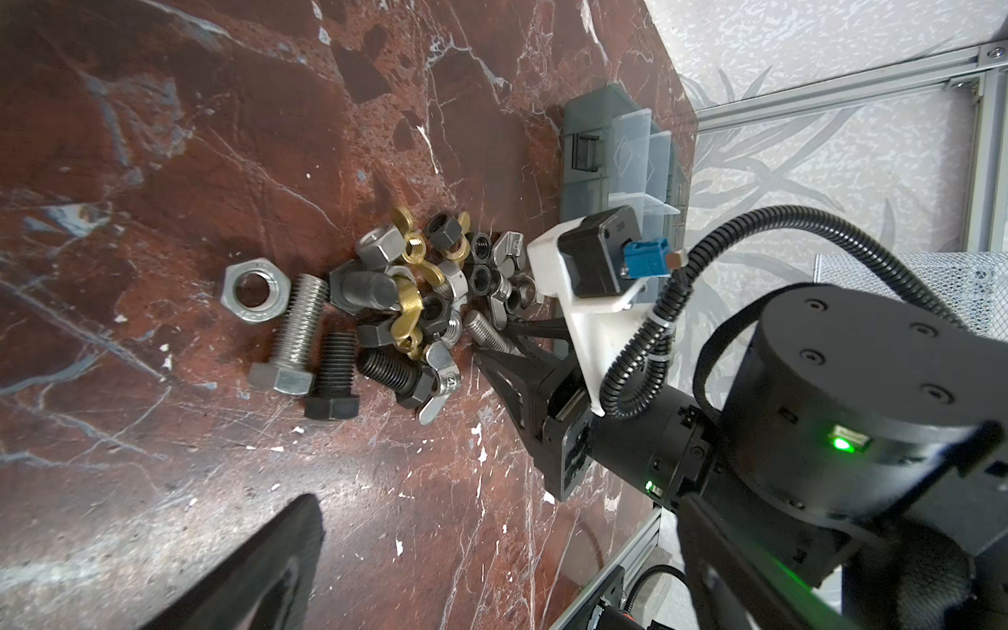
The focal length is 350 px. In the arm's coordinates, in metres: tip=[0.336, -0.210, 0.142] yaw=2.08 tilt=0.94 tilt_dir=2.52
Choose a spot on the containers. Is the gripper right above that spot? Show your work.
Containers: pixel (593, 143)
Where the gripper would land: (319, 413)
Gap right in the picture ≈ 0.226 m
Gap up in the picture ≈ 0.161 m
Picture right, in the arm's axes = (cos(yaw), sin(yaw)) = (cos(2.08), sin(2.08)) = (-0.487, 0.873)
Picture up, in the arm's axes = (-sin(yaw), cos(yaw)) = (-0.873, -0.487)
Move = gap right × picture right + gap up × picture up = 0.226 × (-0.487, 0.873) + 0.161 × (-0.873, -0.487) = (-0.251, 0.119) m
New position = tip + move = (0.336, -0.210) + (-0.251, 0.119) = (0.085, -0.091) m
Length of the move = √((-0.251)² + 0.119²) = 0.278 m
Lined up (within 0.02 m)? 0.278 ≥ 0.02, so no
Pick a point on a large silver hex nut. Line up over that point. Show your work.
Large silver hex nut: pixel (254, 292)
Where the gripper would land: (319, 413)
Gap right in the picture ≈ -0.016 m
Gap up in the picture ≈ 0.053 m
Picture right, in the arm's axes = (cos(yaw), sin(yaw)) = (cos(2.08), sin(2.08)) = (-0.487, 0.873)
Picture up, in the arm's axes = (-sin(yaw), cos(yaw)) = (-0.873, -0.487)
Move = gap right × picture right + gap up × picture up = -0.016 × (-0.487, 0.873) + 0.053 × (-0.873, -0.487) = (-0.038, -0.040) m
New position = tip + move = (0.336, -0.210) + (-0.038, -0.040) = (0.298, -0.250) m
Length of the move = √((-0.038)² + (-0.040)²) = 0.055 m
Lined up to begin with (within 0.02 m)? 0.055 ≥ 0.02, so no
